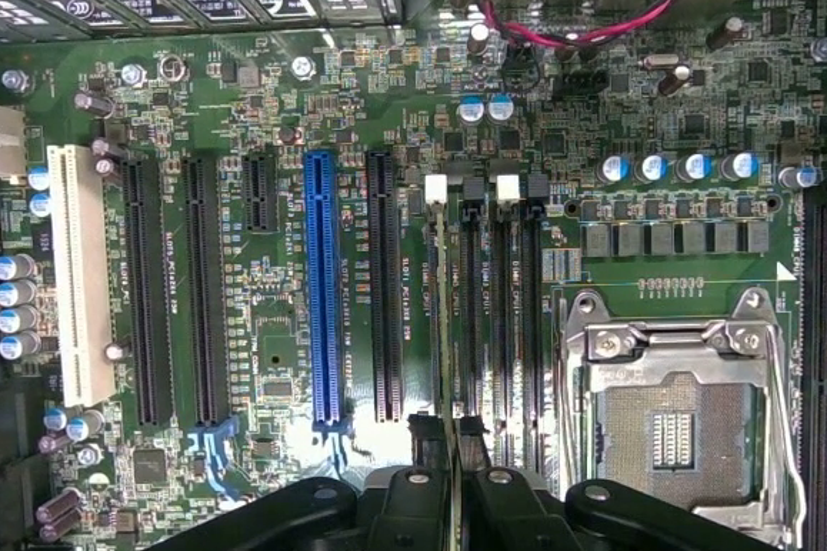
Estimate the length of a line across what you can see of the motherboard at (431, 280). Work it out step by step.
Real span ~ 26.5 cm
Edge pixels: (31, 294), (803, 267)
Span in the image = sqrt((803 - 31)**2 + (294 - 267)**2) = 772 px
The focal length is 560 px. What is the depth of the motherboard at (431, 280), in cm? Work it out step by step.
Distance from the camera = focal length * real span / span in the image = 560 * 26.5 / 772 = 19.2 cm
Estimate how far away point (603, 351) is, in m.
0.188
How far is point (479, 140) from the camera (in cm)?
18.9
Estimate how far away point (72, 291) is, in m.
0.184
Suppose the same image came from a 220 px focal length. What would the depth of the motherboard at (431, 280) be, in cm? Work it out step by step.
Distance from the camera = focal length * real span / span in the image = 220 * 26.5 / 772 = 7.6 cm
